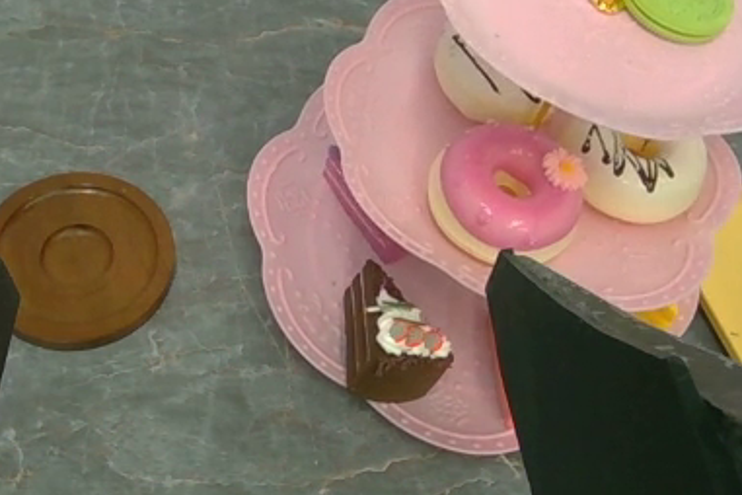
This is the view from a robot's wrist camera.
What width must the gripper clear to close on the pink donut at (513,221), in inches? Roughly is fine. 2 in
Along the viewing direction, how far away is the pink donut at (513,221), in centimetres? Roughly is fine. 36 cm
